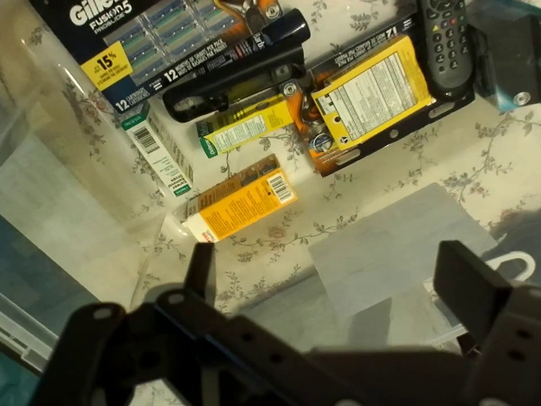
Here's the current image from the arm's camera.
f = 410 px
What's the range from the camera to the yellow-orange carton seen at (248, 203)? Reply in plain English.
Answer: From the look of it, the yellow-orange carton seen at (248, 203) is 19.6 in from the camera.
Of the spot at pixel (293, 235) and the spot at pixel (228, 210), which lies nearer to the camera? Reply in plain English.
Answer: Measured from the camera, the closer of the spot at pixel (293, 235) and the spot at pixel (228, 210) is the spot at pixel (228, 210).
Distance from camera to the spot at pixel (311, 267): does it exceed 50 in? True or false?
Answer: False.
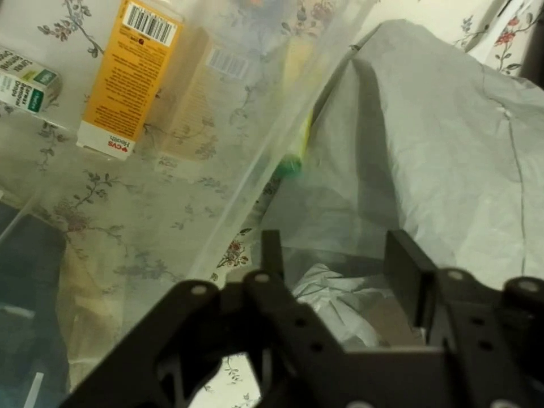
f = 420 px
What's the range from the camera to the spot at pixel (398, 248)? Reply in plain English.
Answer: From the look of it, the spot at pixel (398, 248) is 6.2 in from the camera.
Of the spot at pixel (69, 294) and the spot at pixel (185, 77), which lies nearer to the camera? Reply in plain English.
Answer: Measured from the camera, the closer of the spot at pixel (69, 294) and the spot at pixel (185, 77) is the spot at pixel (185, 77).
Distance from camera to the spot at pixel (89, 309): does it exceed 8.4 in? True or false?
Answer: True.
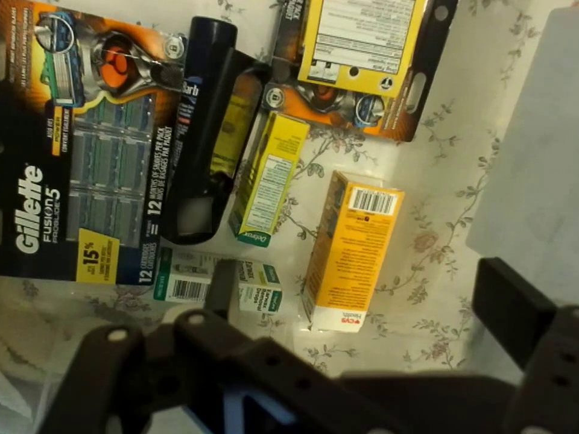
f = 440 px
What's the range from the camera to the slim yellow-green carton seen at (271, 181)? Reply in plain English.
Answer: From the look of it, the slim yellow-green carton seen at (271, 181) is 13.3 in from the camera.
Of the spot at pixel (287, 217) and the white eardrop carton seen at (189, 277), which lies nearer to the camera? Reply in plain English.
Answer: Measured from the camera, the closer of the spot at pixel (287, 217) and the white eardrop carton seen at (189, 277) is the white eardrop carton seen at (189, 277).
Distance from camera to the spot at pixel (84, 26): does it exceed 19 in? True or false?
Answer: False.
